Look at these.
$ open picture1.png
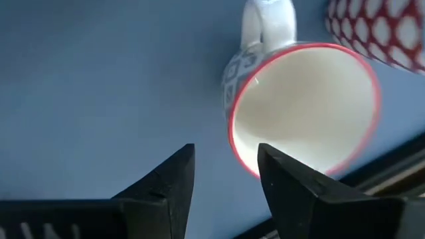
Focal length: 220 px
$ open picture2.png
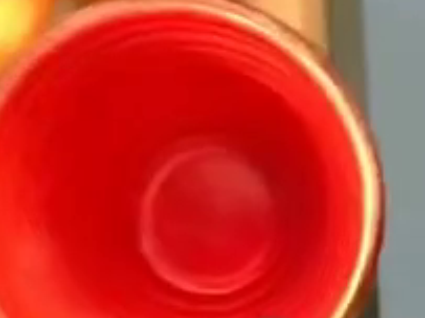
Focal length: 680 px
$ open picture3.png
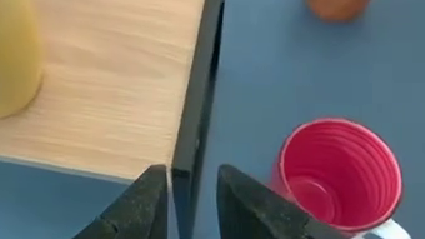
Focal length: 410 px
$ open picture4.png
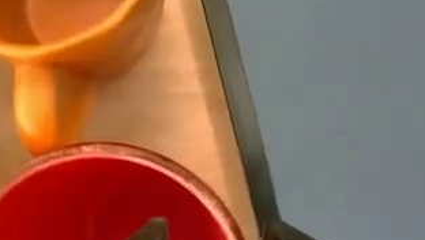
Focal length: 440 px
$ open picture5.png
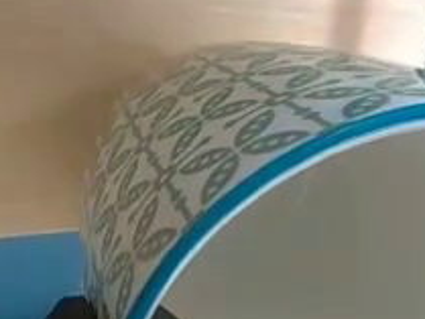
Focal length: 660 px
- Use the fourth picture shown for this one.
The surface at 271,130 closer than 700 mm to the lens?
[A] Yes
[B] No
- [A] Yes
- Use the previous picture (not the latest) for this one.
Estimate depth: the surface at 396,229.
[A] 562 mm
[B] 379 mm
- [B] 379 mm
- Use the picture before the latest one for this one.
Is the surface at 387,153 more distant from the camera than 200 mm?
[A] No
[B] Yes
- [B] Yes
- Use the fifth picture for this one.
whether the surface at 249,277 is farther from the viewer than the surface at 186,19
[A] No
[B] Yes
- [A] No
